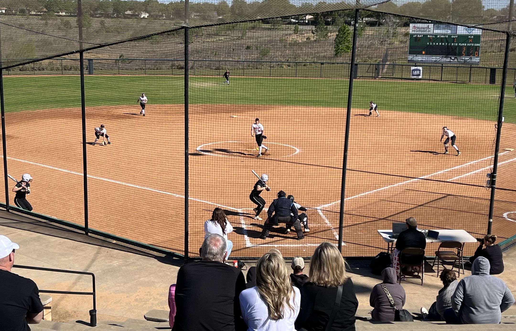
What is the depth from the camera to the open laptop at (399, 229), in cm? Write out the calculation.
Opposite edges: (396, 222), (396, 239)
Actual span across the line of sight: about 34.8 cm
Span in pixels = 239 - 222 = 17 px
Focal length: about 510 px
Depth = focal length * actual span / span in pixels = 510 * 34.8 / 17 = 1044.0 cm
